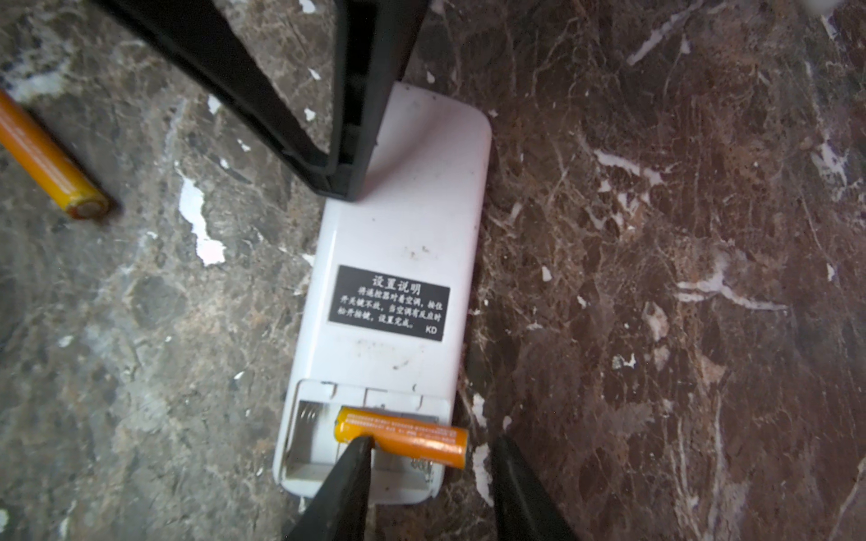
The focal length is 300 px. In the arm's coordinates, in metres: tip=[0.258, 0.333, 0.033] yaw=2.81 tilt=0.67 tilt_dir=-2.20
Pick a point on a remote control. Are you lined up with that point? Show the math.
Remote control: pixel (407, 224)
Going straight down, the gripper lands at: (426, 454)
Error right in the image ≈ -0.006 m
Error up in the image ≈ 0.069 m
Image right, in the arm's axes = (cos(yaw), sin(yaw)) = (cos(2.81), sin(2.81)) = (-0.946, 0.326)
Image up, in the arm's axes = (-sin(yaw), cos(yaw)) = (-0.326, -0.946)
Move = error right × image right + error up × image up = -0.006 × (-0.946, 0.326) + 0.069 × (-0.326, -0.946) = (-0.017, -0.067) m
Target = tip + move = (0.258, 0.333) + (-0.017, -0.067) = (0.241, 0.266) m
Distance to move = √((-0.017)² + (-0.067)²) = 0.069 m
Lined up (within 0.02 m)? 0.069 ≥ 0.02, so no
